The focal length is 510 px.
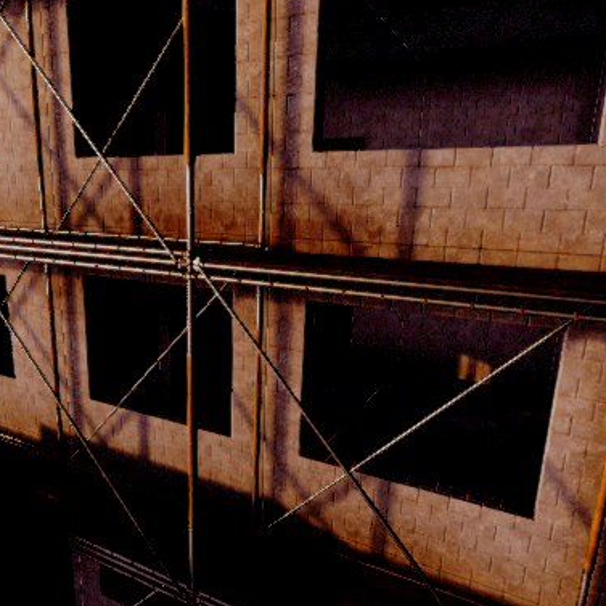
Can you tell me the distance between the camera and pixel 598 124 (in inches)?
469

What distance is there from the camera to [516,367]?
44.0 feet

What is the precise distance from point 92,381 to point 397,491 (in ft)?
17.7

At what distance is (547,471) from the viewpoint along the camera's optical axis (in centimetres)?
578

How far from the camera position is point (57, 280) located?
27.8ft

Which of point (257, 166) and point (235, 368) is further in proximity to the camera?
point (235, 368)

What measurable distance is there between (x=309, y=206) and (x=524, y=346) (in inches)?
354

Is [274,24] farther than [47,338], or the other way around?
[47,338]

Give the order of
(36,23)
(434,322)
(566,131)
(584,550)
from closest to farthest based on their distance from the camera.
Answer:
(584,550), (36,23), (566,131), (434,322)

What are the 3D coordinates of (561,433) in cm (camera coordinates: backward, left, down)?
(-567, -273, 141)

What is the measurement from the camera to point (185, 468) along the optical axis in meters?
7.94

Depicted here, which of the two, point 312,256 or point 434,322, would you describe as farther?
point 434,322

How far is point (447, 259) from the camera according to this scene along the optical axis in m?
5.87

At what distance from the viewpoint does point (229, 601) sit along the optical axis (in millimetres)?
5726

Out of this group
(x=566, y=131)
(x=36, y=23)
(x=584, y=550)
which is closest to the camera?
(x=584, y=550)

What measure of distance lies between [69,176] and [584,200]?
702 centimetres

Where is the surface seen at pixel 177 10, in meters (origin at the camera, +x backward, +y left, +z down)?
(-9.29, 2.27, -5.17)

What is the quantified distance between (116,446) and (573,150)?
771cm

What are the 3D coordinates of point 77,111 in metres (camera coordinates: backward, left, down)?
(-7.85, 3.50, -2.94)

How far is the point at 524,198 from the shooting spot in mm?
5491

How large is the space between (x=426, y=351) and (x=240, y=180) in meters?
9.05

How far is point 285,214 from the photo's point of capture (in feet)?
21.6

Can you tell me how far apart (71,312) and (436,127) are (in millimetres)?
9796
